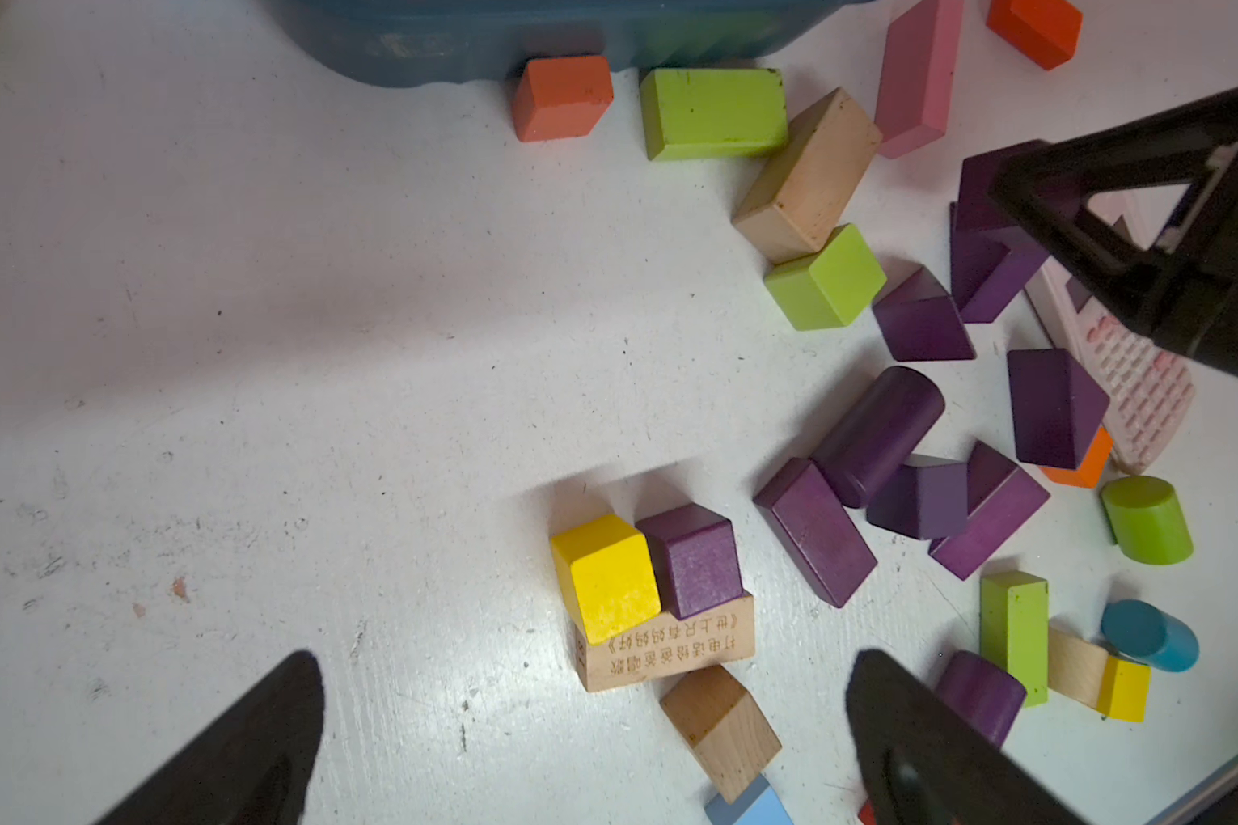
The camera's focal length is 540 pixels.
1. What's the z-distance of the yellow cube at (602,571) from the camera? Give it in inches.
7.4
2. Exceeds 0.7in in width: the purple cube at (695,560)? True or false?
True.
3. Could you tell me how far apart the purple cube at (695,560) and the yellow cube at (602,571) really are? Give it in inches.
1.4
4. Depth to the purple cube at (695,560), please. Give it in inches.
7.9
